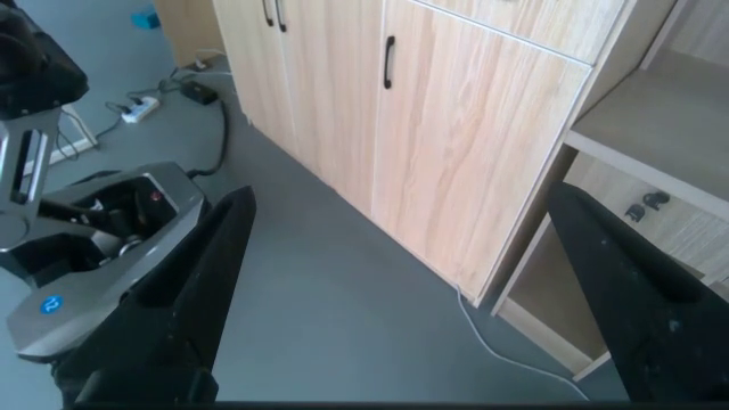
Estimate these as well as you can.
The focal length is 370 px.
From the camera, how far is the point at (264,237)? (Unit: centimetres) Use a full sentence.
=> Measured from the camera, the point at (264,237) is 114.5 cm away.
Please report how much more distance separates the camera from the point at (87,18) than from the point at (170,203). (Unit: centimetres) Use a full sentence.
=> From the camera, the point at (87,18) is more distant than the point at (170,203) by 94.3 cm.
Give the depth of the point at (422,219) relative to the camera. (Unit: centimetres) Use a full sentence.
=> From the viewpoint of this photo, the point at (422,219) is 97.0 cm away.
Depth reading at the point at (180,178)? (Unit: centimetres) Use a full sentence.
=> From the viewpoint of this photo, the point at (180,178) is 102.9 cm away.
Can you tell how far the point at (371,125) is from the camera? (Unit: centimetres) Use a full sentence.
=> Relative to the camera, the point at (371,125) sits at a depth of 91.8 cm.
